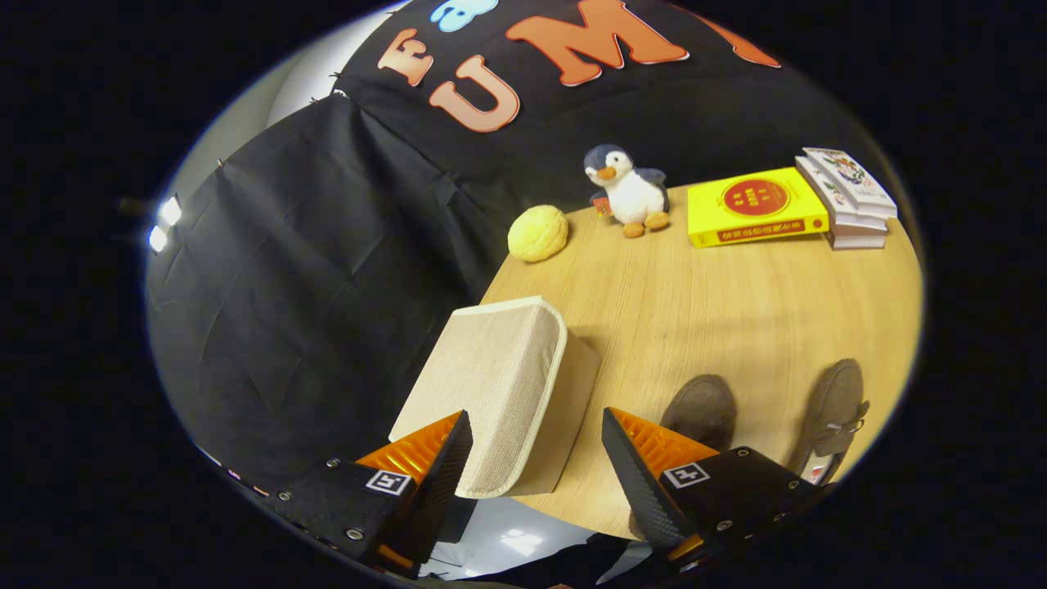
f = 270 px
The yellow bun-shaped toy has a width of 0.148 meters.
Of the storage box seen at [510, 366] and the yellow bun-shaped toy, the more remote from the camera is the yellow bun-shaped toy.
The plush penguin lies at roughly 0.480 meters from the camera.
